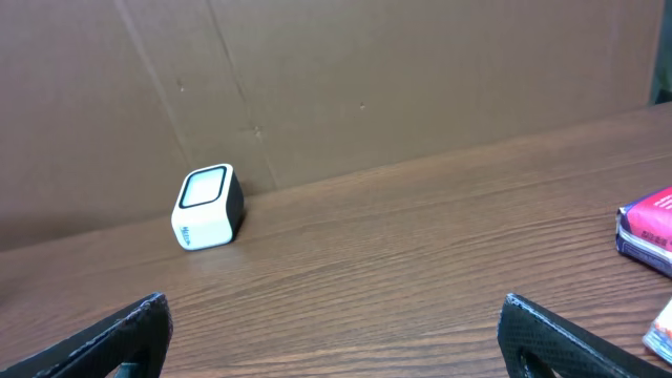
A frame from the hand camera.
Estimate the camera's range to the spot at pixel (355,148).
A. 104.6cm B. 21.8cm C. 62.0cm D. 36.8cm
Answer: C.
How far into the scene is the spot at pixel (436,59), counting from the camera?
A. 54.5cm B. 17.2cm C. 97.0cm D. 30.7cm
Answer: A.
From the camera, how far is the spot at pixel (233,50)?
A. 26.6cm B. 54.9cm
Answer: B.
